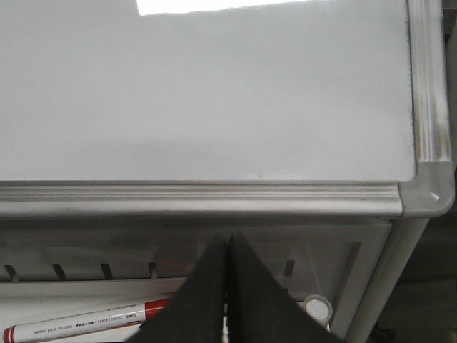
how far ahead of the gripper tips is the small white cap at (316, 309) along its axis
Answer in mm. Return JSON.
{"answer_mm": 78}
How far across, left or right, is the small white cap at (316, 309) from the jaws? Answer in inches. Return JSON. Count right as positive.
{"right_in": 2.2}
